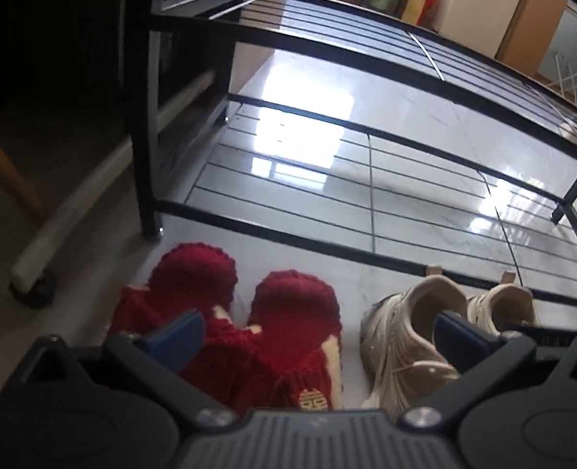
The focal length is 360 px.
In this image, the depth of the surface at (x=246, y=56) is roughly 0.68 m.
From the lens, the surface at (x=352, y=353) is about 0.35 m away.
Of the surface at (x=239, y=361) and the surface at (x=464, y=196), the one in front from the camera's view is the surface at (x=239, y=361).
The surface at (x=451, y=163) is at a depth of 0.68 m.
